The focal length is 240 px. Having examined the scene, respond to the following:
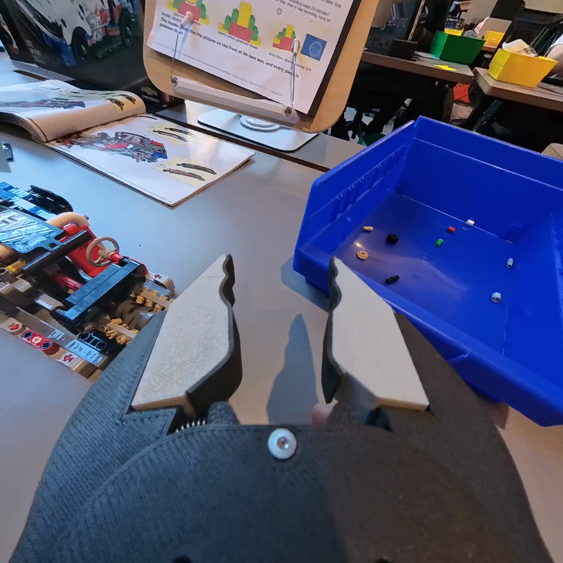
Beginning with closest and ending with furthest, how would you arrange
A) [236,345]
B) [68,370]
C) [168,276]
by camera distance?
[236,345] < [68,370] < [168,276]

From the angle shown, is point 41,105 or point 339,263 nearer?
point 339,263

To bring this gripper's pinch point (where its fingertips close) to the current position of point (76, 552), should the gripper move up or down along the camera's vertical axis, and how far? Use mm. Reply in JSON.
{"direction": "down", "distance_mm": 56}

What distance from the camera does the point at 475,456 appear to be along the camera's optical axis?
0.052 m

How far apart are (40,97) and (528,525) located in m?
0.705

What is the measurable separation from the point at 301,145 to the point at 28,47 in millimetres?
676

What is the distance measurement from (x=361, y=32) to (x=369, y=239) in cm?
28.8

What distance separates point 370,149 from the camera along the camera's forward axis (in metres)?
0.223

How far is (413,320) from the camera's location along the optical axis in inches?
6.61

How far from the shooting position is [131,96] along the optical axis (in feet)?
1.415

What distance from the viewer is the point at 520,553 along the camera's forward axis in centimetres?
4.0

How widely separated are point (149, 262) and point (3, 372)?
12.3 cm

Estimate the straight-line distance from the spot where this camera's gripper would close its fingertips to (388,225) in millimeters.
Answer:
233

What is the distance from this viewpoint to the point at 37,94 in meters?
0.432

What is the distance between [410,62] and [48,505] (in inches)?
65.53

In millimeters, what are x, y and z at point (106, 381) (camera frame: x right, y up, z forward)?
(-49, -28, 66)

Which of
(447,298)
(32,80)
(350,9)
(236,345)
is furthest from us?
(32,80)

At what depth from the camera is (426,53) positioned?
1.467m

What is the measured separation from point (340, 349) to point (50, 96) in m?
0.662

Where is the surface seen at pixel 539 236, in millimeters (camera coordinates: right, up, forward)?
(312, 55, 286)

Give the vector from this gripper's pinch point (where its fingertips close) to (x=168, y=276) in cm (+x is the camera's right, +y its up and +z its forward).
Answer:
(-10.8, -1.0, 7.3)

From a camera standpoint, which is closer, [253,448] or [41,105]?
[253,448]

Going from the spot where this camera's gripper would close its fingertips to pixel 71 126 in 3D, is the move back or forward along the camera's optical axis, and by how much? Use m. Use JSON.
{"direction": "forward", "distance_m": 0.209}

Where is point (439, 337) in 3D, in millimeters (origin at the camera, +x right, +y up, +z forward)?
(109, -38, 162)

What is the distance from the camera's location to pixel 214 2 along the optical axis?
13.54 inches

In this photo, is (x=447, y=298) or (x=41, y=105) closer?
(x=447, y=298)

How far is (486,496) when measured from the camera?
4.6 cm
